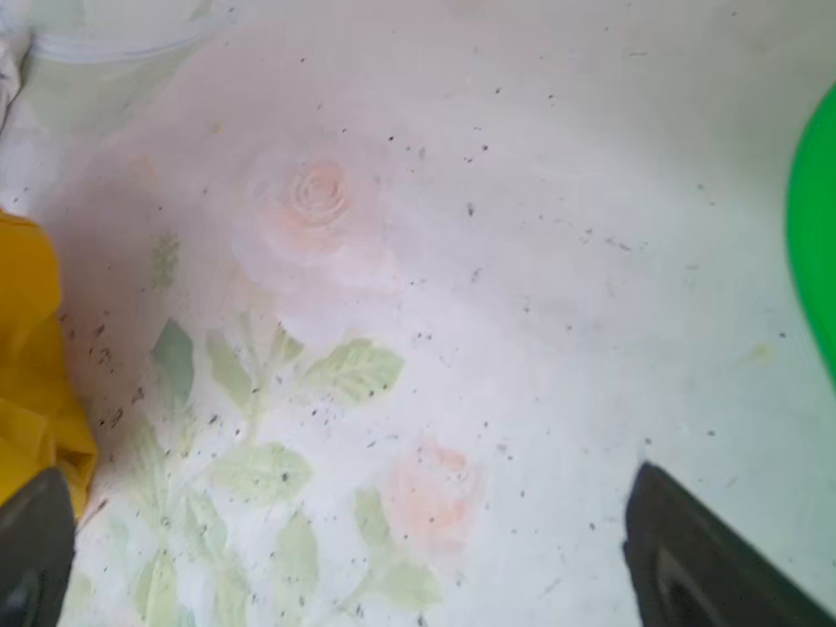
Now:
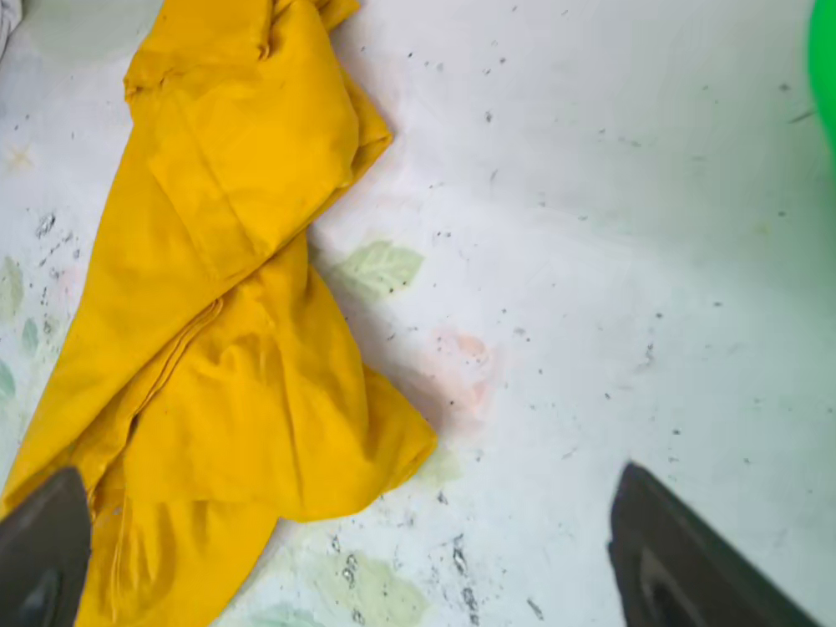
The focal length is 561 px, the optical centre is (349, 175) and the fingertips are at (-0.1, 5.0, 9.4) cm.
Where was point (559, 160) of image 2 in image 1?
[544, 262]
